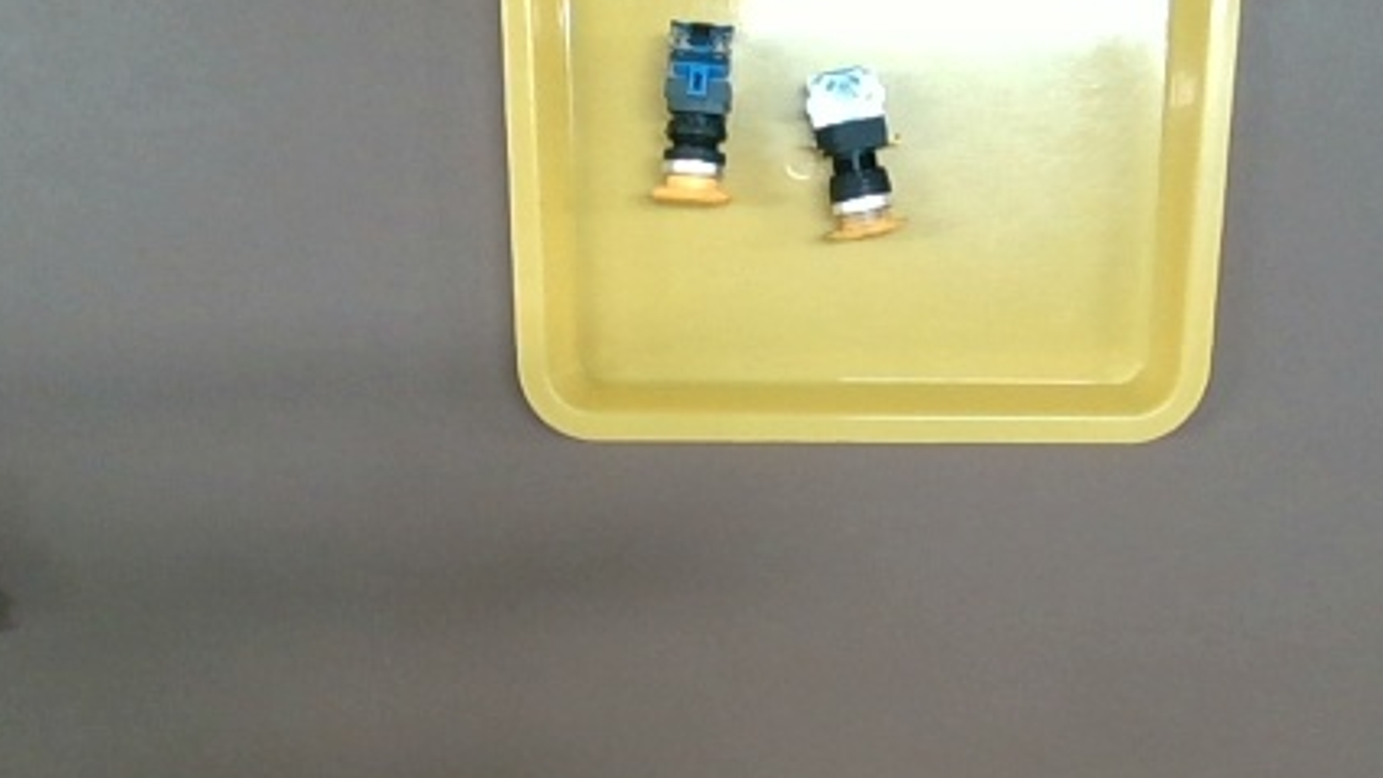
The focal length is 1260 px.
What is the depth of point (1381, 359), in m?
0.619
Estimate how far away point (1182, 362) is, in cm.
60.7
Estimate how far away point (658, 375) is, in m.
0.636
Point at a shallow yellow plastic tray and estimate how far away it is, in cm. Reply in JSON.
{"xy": [1036, 8], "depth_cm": 58.8}
